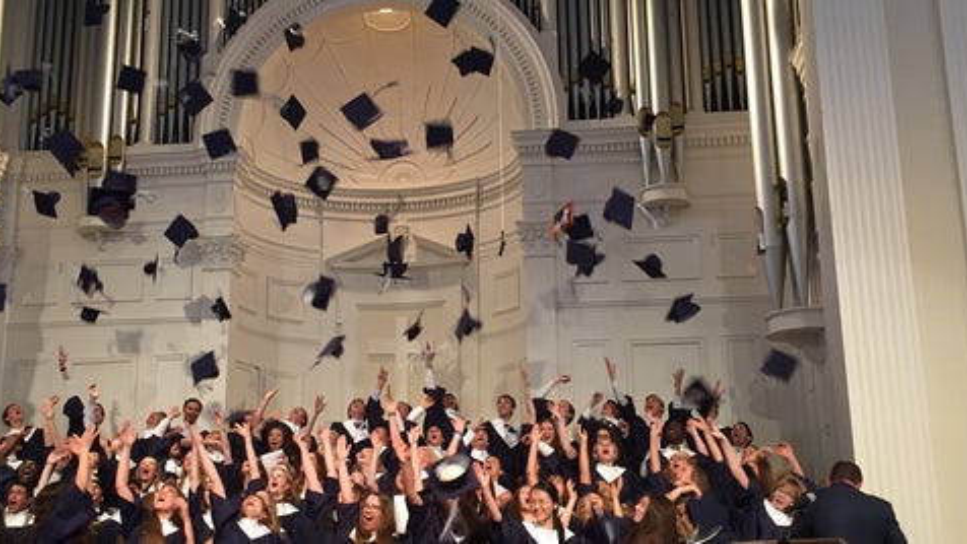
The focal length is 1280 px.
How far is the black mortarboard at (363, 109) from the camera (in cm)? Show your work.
Opposite edges: (346, 120), (374, 100)
Real size ≈ 22.0 cm
Apparent size = sqrt((374 - 346)^2 + (120 - 100)^2) = 34 px
Depth = focal length * real size / apparent size = 1280 * 22.0 / 34 = 828.2 cm
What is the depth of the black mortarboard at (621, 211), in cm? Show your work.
Opposite edges: (627, 192), (614, 223)
Real size ≈ 23.1 cm
Apparent size = sqrt((627 - 614)^2 + (223 - 192)^2) = 34 px
Depth = focal length * real size / apparent size = 1280 * 23.1 / 34 = 869.6 cm
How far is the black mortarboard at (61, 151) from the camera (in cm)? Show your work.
Opposite edges: (46, 136), (80, 170)
Real size ≈ 33.5 cm
Apparent size = sqrt((80 - 46)^2 + (170 - 136)^2) = 48 px
Depth = focal length * real size / apparent size = 1280 * 33.5 / 48 = 893.3 cm
